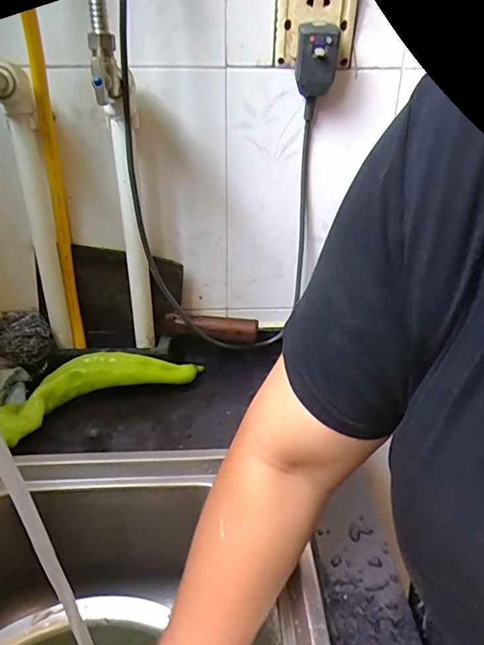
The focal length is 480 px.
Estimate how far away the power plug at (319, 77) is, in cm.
51.3
